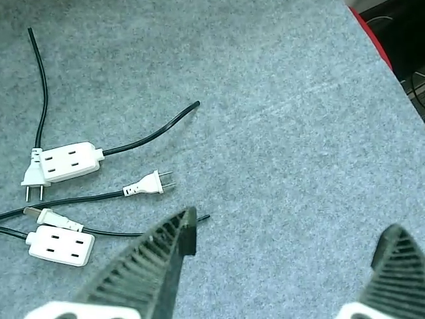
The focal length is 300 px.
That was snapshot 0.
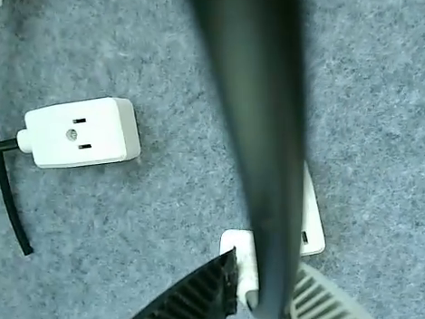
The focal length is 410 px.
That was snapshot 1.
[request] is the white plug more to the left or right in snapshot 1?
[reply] Right.
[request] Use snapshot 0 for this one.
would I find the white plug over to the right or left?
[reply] Left.
